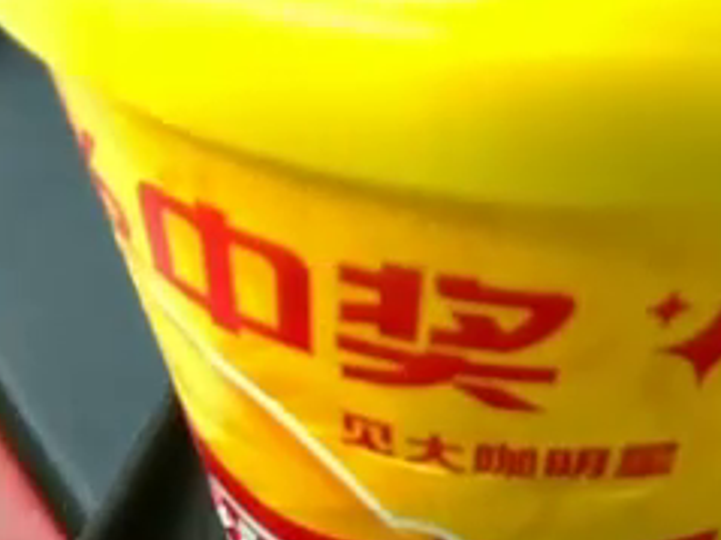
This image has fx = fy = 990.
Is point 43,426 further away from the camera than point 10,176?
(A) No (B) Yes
A

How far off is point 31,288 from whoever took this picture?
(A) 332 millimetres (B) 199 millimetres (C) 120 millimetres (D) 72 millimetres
A

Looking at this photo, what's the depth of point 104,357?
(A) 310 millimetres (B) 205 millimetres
A

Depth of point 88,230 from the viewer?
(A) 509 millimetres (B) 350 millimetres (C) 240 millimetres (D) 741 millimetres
B

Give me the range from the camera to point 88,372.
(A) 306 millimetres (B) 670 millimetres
A

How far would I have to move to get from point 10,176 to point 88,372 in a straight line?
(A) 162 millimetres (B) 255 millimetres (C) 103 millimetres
C

